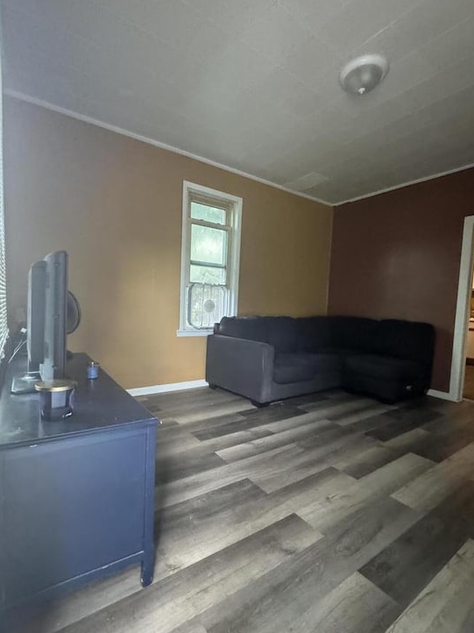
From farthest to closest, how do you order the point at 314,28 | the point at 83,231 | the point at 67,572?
1. the point at 83,231
2. the point at 314,28
3. the point at 67,572

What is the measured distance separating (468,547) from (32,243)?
3478 mm

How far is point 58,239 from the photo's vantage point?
8.62 ft

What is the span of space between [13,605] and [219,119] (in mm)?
3356

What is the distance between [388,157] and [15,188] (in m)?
3.75

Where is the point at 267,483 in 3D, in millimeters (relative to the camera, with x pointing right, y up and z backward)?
(177, -991, -1734)

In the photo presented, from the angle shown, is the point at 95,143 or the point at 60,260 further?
the point at 95,143

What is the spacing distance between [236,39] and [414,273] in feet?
11.1

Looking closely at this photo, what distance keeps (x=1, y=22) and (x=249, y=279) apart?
10.1 ft

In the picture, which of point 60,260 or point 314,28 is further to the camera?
point 314,28

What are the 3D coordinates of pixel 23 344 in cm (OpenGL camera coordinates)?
(-146, -19, -193)

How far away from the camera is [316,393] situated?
3622 millimetres

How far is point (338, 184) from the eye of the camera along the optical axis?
4.23 metres

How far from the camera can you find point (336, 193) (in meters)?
4.56

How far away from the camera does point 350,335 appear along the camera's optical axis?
4403mm

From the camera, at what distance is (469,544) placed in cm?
139

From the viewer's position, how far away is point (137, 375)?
3170mm

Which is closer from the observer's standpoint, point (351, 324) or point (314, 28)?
point (314, 28)

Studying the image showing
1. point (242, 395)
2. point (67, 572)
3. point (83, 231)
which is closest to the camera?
point (67, 572)

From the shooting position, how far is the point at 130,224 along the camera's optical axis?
3028 millimetres

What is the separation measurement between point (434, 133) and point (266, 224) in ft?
6.43

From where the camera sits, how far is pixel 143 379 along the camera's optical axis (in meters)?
3.22

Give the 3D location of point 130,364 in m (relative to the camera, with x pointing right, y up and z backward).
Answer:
(-1.16, -0.52, -3.11)
